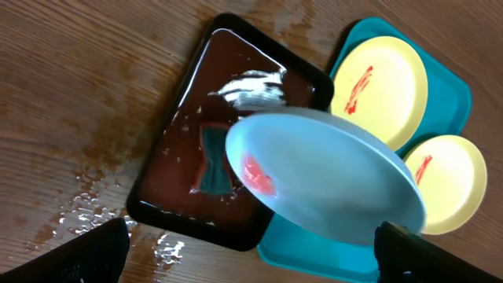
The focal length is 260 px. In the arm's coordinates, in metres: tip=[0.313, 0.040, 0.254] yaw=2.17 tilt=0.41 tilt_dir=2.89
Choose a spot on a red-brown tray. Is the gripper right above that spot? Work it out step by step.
Red-brown tray: pixel (195, 154)
Spot straight below the gripper: (191, 132)
Offset right in the picture ≈ 0.004 m
Offset up in the picture ≈ -0.031 m
Picture right, in the arm's axes = (cos(yaw), sin(yaw)) = (cos(2.17), sin(2.17)) = (-0.564, 0.826)
Picture up, in the arm's axes = (-sin(yaw), cos(yaw)) = (-0.826, -0.564)
Move = offset right × picture right + offset up × picture up = 0.004 × (-0.564, 0.826) + (-0.031) × (-0.826, -0.564) = (0.023, 0.021) m
Goal = tip + move = (0.313, 0.040) + (0.023, 0.021) = (0.336, 0.061) m
Distance to move = √(0.023² + 0.021²) = 0.031 m
Lined up (within 0.02 m)? 0.031 ≥ 0.02, so no
